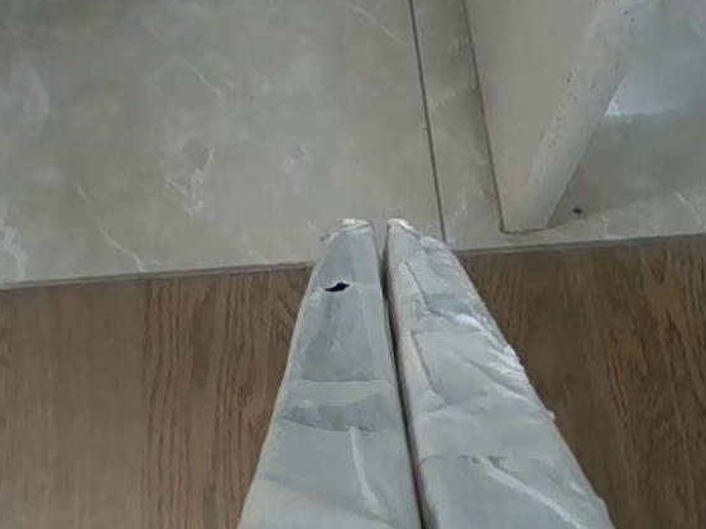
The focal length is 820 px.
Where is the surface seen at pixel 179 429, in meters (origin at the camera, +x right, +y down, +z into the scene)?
(-0.158, 0.150, 0.730)

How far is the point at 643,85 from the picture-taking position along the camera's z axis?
2.935 ft

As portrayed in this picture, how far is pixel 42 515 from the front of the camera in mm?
691

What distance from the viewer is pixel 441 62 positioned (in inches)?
35.67

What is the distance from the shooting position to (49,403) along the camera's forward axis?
2.410 ft

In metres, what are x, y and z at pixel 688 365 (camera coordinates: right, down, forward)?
(0.307, 0.094, 0.771)

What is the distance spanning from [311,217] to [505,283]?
0.201 metres

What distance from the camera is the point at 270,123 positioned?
2.852ft

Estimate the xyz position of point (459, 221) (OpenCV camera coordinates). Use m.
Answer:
(0.103, -0.041, 0.826)

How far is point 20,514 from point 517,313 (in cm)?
48.5

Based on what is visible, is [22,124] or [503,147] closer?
[503,147]

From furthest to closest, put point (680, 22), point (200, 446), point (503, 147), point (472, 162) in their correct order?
point (680, 22)
point (472, 162)
point (503, 147)
point (200, 446)

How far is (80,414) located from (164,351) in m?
0.095

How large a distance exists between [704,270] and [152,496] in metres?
0.559

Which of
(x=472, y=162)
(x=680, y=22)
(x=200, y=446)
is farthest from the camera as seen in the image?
(x=680, y=22)

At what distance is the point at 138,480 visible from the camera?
70.9 cm

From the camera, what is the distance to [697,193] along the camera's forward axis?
0.844m

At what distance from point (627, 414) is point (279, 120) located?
0.450 metres

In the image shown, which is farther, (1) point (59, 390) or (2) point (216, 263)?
(2) point (216, 263)

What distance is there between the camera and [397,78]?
0.896 m

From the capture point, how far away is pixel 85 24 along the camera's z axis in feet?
3.011

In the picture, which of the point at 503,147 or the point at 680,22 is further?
the point at 680,22

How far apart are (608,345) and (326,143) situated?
0.343 m
